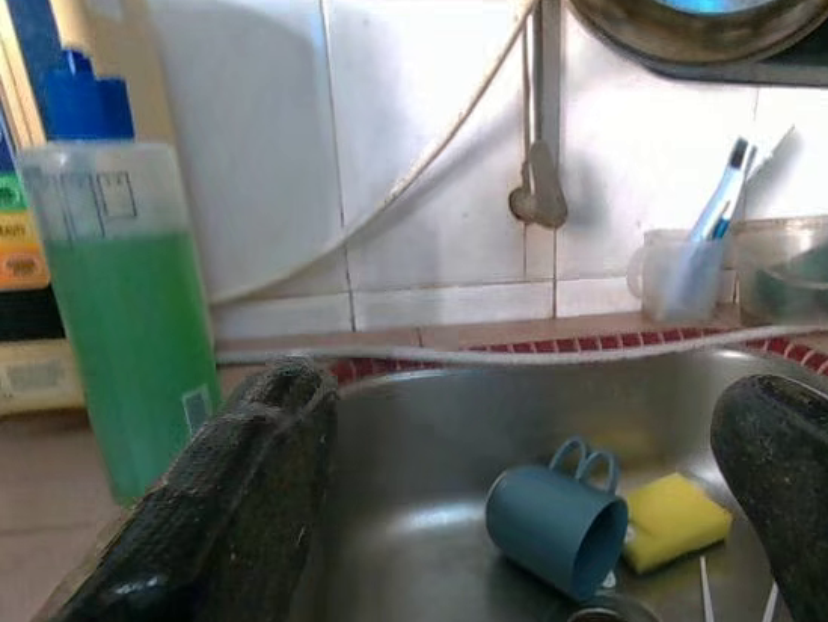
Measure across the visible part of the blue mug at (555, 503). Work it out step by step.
Physical span ≈ 10.9 cm
Edge pixels: (506, 471), (622, 547)
Apparent span = √((622 − 506)² + (547 − 471)²) = 139 px
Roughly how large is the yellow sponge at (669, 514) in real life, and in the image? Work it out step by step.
Physical span ≈ 6.9 cm
Edge pixels: (655, 481), (686, 555)
Apparent span = √((686 − 655)² + (555 − 481)²) = 80 px
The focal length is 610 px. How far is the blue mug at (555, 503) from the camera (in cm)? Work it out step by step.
Depth = focal length × physical span / apparent span = 610 × 10.9 / 139 = 47.8 cm
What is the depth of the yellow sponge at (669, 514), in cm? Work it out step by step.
Depth = focal length × physical span / apparent span = 610 × 6.9 / 80 = 52.6 cm
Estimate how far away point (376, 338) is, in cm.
53.9
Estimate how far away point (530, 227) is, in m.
0.556
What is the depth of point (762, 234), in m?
0.506
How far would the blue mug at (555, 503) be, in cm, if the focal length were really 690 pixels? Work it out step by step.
Depth = focal length × physical span / apparent span = 690 × 10.9 / 139 = 54.1 cm
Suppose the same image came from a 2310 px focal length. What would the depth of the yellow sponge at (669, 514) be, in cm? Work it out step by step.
Depth = focal length × physical span / apparent span = 2310 × 6.9 / 80 = 199.2 cm
